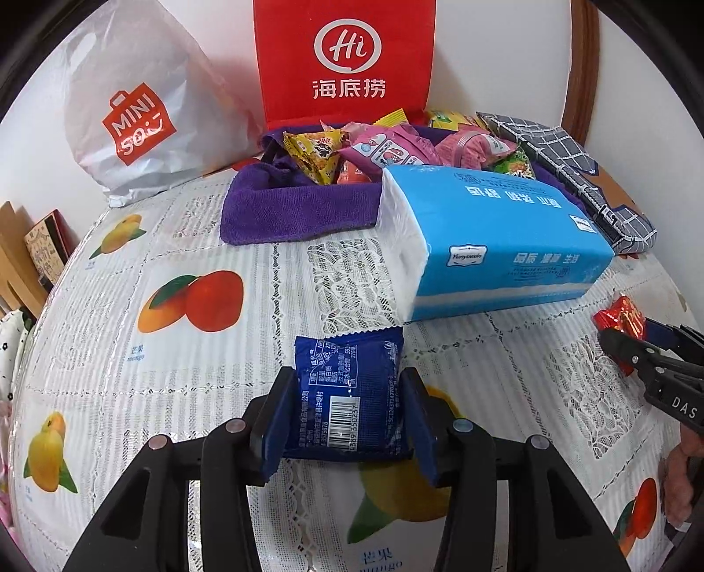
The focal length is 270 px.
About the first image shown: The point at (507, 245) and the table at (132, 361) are 9 in apart.
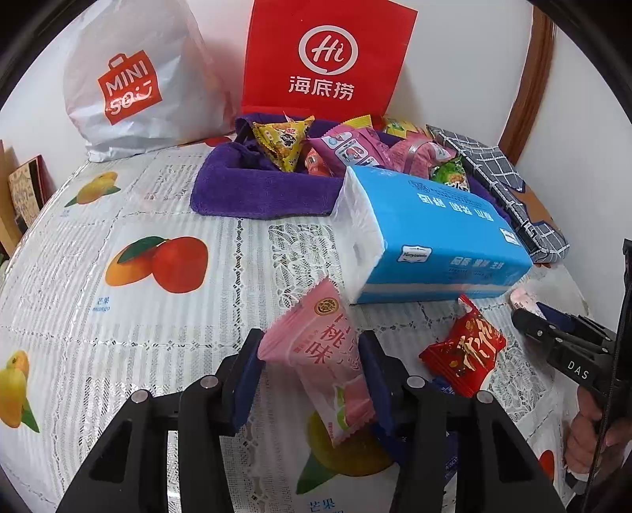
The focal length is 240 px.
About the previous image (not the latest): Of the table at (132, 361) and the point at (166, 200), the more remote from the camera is the point at (166, 200).
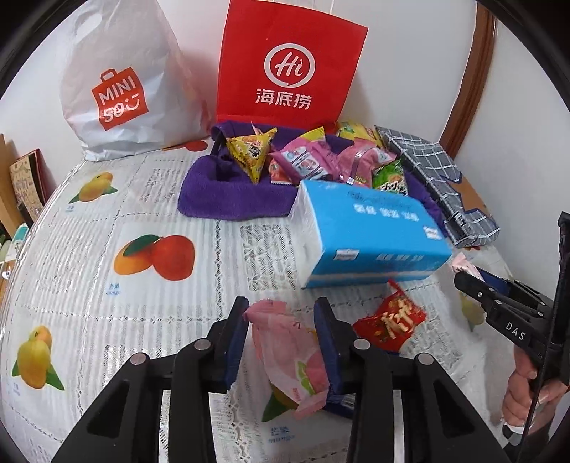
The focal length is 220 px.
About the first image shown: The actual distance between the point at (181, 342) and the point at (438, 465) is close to 6 in.
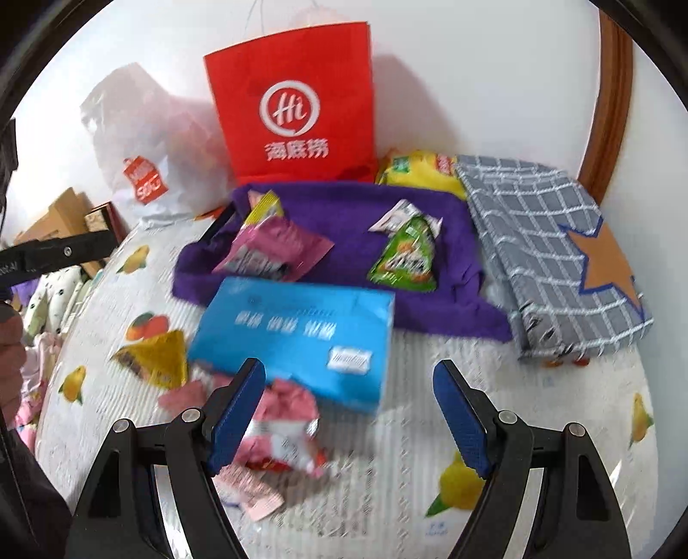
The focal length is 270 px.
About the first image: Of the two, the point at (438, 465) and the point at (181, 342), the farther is the point at (181, 342).
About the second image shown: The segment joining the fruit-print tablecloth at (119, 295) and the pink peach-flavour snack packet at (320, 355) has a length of 5 in.
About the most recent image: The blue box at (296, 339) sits 7 in from the camera.
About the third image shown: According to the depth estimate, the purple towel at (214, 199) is 8 in from the camera.
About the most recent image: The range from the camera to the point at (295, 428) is 6 in.
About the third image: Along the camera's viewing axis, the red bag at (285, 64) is 10 in out.
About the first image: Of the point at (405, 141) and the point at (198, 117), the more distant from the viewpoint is the point at (198, 117).
